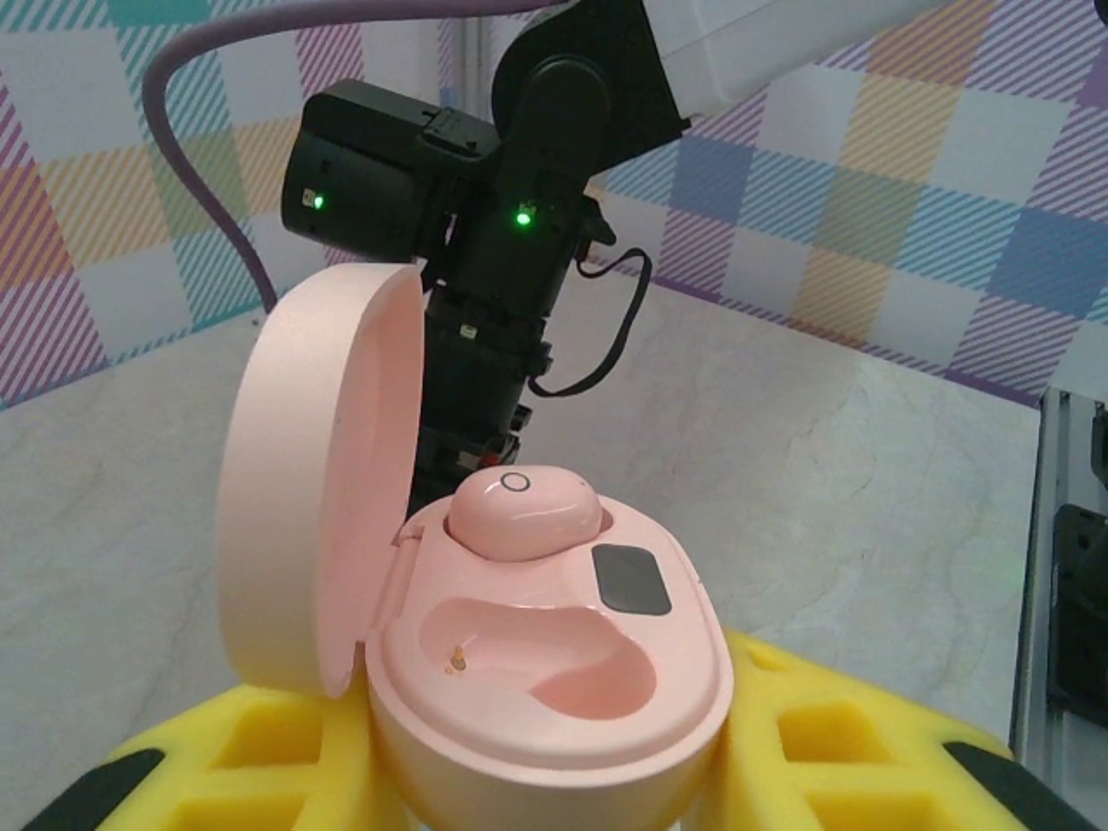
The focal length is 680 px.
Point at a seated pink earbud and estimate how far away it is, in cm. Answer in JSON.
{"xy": [513, 515], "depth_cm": 8.7}
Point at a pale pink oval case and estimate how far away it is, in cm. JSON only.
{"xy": [532, 624], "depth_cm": 7.6}
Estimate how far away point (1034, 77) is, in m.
0.584
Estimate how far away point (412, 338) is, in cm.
9.3
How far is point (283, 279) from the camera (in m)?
0.759
